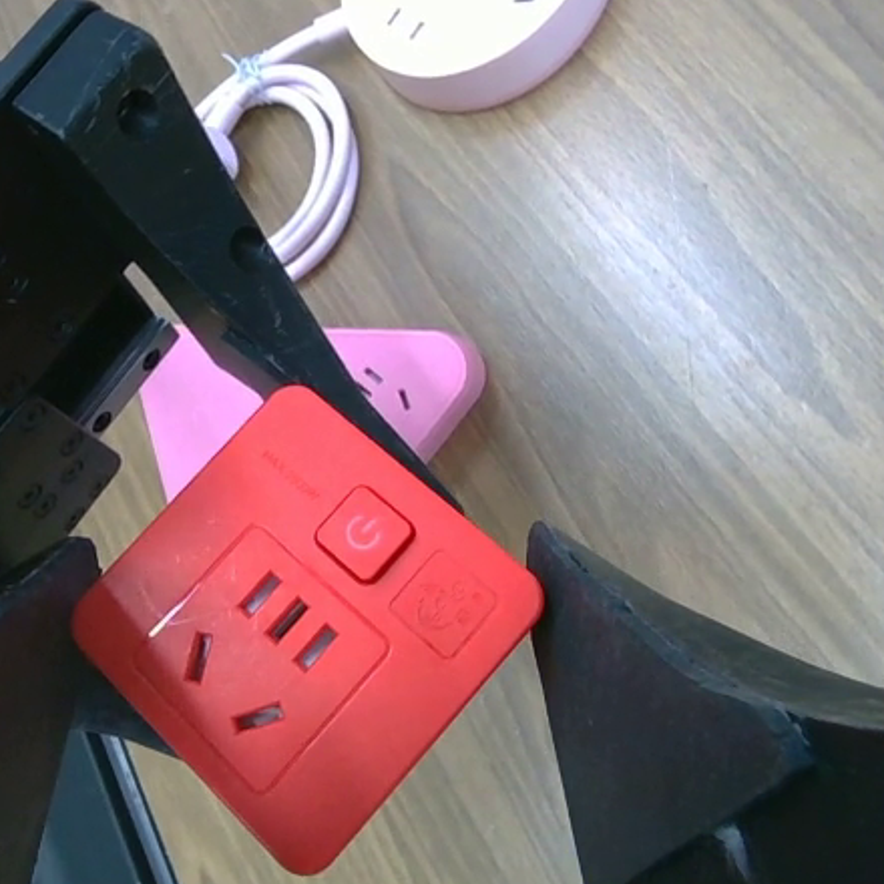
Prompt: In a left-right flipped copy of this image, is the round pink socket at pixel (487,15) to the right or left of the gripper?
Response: Left

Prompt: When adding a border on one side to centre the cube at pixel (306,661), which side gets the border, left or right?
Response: Left

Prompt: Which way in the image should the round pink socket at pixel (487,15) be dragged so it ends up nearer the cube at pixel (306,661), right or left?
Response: Left

